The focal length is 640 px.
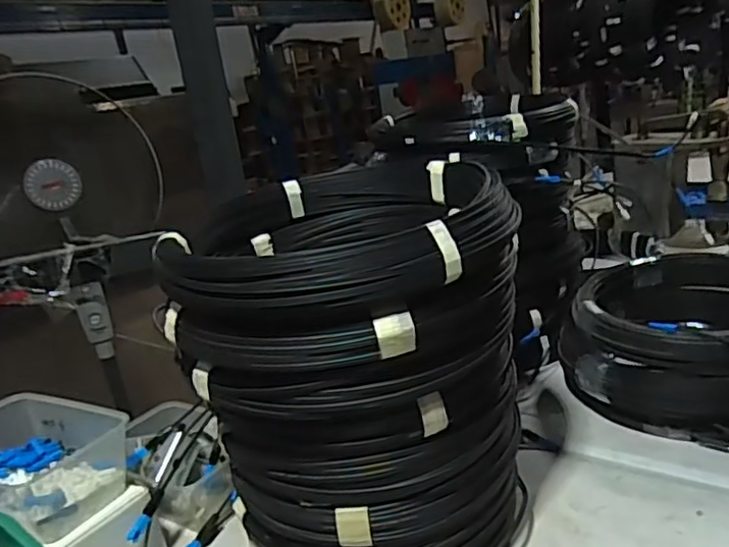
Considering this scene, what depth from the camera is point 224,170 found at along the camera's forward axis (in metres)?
0.88

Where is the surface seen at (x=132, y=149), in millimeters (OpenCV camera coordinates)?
(-571, -303, 1693)

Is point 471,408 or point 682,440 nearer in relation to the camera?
point 471,408

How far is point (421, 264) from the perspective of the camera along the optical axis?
423 mm

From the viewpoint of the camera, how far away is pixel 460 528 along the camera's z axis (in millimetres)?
506

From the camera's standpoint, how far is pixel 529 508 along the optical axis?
2.035 ft

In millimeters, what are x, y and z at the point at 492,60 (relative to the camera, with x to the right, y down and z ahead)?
(420, -685, 2119)

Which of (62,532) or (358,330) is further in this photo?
(62,532)

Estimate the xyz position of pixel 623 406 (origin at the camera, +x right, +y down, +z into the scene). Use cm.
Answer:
(29.6, 15.2, 70.3)

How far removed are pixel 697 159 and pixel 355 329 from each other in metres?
1.25

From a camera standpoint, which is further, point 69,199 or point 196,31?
point 69,199

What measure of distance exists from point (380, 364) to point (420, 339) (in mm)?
31

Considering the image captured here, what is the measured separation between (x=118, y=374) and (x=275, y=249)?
3.960 ft

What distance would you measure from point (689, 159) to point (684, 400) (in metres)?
0.93

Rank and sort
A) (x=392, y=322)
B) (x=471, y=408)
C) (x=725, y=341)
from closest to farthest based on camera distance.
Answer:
(x=392, y=322)
(x=471, y=408)
(x=725, y=341)

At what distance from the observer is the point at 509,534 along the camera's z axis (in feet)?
1.87

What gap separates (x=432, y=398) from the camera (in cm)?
46.4

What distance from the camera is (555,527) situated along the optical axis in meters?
0.58

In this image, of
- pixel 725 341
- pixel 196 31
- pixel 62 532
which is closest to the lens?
pixel 62 532

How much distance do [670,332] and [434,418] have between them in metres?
0.35

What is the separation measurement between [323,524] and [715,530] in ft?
1.19

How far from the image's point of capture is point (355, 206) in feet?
2.17

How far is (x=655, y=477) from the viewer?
0.63 m
